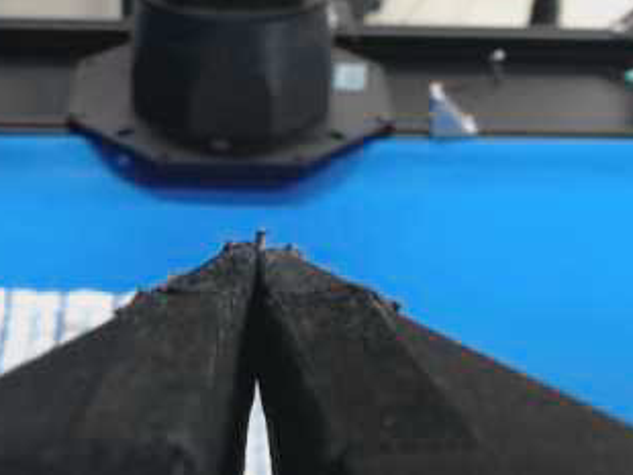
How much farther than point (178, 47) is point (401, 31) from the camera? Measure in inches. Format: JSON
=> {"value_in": 8.0}
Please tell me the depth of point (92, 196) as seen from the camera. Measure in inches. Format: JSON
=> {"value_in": 29.8}
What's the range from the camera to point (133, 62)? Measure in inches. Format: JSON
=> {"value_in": 31.7}
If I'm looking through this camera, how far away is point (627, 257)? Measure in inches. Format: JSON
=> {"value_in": 28.9}
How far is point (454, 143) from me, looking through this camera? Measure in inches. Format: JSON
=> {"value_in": 33.1}
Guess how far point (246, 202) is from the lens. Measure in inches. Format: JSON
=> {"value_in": 29.9}
